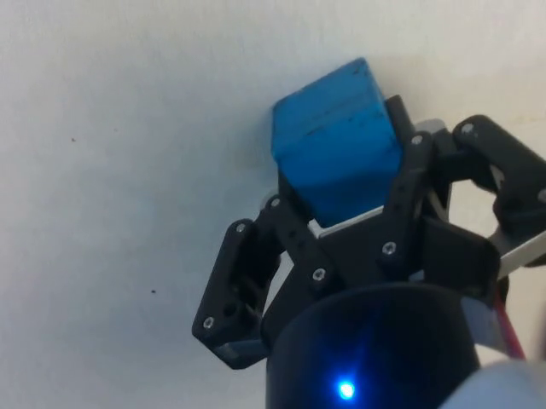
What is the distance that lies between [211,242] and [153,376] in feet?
0.458

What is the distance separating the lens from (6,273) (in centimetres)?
32.5

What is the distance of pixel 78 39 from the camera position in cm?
24.0

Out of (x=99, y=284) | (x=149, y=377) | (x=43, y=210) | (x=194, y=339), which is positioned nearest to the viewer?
(x=43, y=210)

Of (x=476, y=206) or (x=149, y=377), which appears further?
(x=149, y=377)

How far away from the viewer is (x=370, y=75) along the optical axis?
0.754ft

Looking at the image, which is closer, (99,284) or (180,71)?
(180,71)

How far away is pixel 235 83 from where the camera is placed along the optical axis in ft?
0.828

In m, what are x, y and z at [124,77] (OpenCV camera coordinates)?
(-0.072, -0.066, 0.250)

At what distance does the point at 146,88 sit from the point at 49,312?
0.179 metres

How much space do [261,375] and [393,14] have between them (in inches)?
10.66

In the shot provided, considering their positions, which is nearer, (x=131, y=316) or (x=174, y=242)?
(x=174, y=242)

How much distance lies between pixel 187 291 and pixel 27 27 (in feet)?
0.581

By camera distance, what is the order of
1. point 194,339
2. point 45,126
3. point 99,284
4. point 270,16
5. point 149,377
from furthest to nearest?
point 149,377 → point 194,339 → point 99,284 → point 45,126 → point 270,16

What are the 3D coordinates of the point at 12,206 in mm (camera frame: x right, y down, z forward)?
(-148, -4, 295)

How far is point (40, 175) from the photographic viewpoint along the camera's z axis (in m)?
0.283

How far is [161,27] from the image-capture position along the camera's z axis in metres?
0.237

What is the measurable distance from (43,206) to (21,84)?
7.3 cm

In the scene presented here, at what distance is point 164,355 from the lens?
375 mm

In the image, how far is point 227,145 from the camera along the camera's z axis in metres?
0.273

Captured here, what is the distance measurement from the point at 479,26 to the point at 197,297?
22.5 cm

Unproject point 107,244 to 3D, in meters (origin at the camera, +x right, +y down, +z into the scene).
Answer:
(-0.101, 0.018, 0.312)

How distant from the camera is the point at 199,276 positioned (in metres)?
0.329
